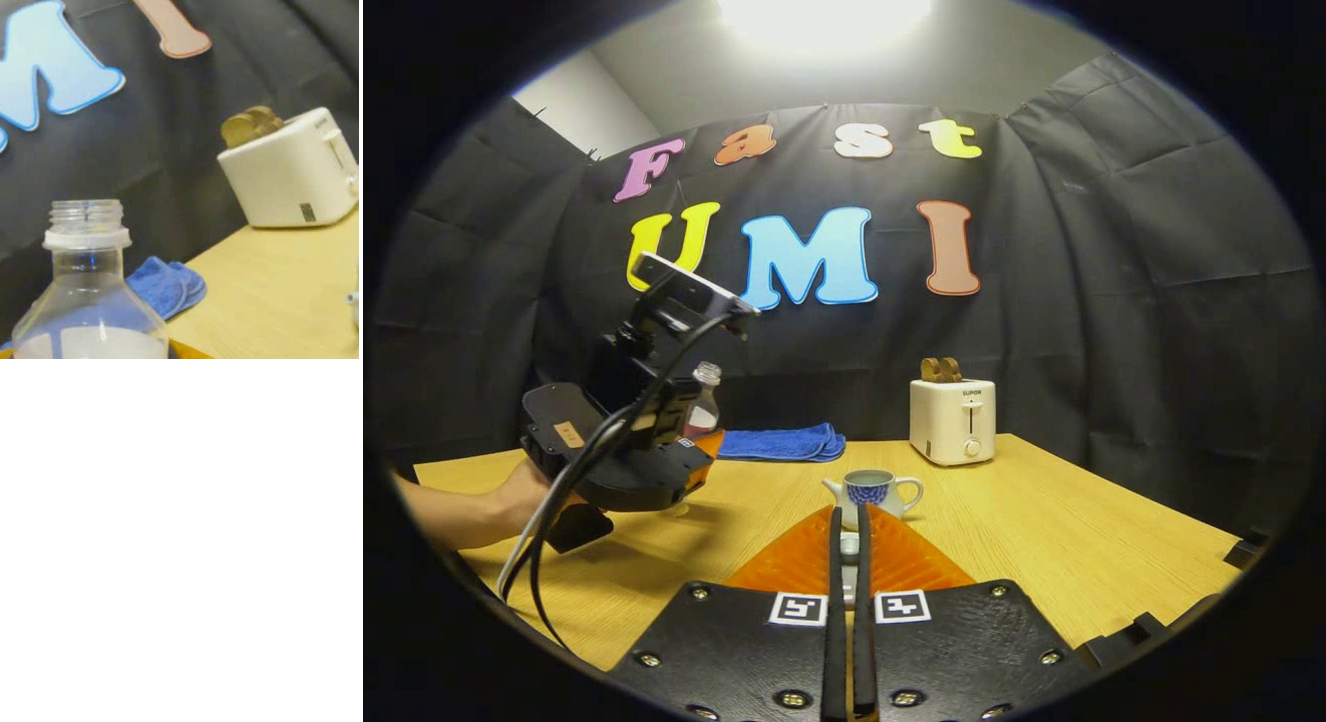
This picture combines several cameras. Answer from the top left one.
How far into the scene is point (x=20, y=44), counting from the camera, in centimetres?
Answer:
The camera is 55.8 centimetres from point (x=20, y=44).
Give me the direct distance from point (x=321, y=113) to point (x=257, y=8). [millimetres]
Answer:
My estimate is 520 millimetres.
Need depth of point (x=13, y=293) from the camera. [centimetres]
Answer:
Maybe 49.9 centimetres.
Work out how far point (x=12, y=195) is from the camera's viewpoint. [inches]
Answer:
Roughly 20.5 inches from the viewpoint.
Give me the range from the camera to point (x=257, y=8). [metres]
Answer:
It's about 0.782 metres away.
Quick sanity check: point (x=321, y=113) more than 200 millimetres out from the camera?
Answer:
yes
